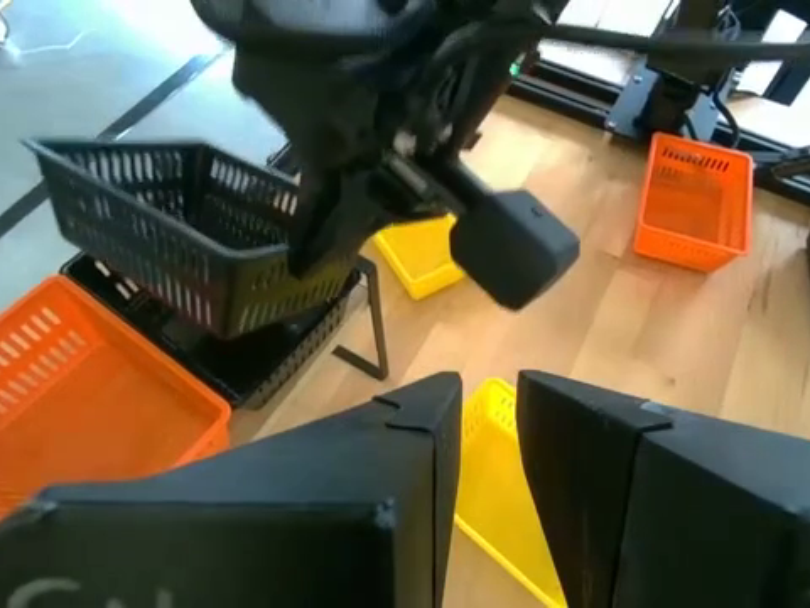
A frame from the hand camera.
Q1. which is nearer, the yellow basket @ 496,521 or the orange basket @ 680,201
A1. yellow basket

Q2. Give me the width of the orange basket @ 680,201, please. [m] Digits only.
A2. 0.123

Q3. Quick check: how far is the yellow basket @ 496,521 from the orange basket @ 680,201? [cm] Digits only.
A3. 46.2

